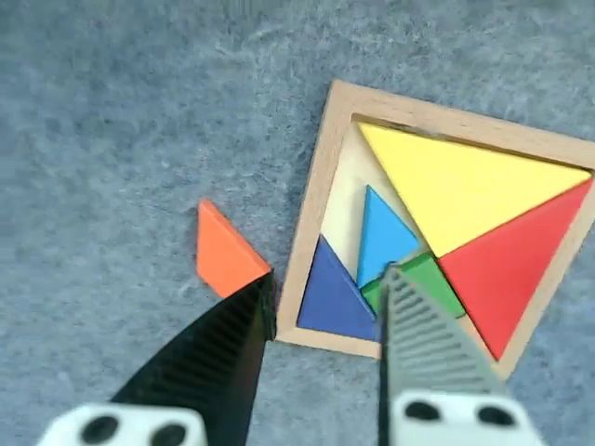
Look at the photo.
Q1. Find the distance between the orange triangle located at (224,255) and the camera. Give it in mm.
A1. 186 mm.

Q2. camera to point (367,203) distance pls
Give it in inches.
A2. 6.9 in.

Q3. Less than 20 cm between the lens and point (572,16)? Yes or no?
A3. Yes.

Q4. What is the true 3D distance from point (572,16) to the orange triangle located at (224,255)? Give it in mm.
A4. 164 mm.

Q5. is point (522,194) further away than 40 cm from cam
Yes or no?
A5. No.

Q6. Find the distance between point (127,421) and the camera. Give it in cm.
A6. 7.3 cm.

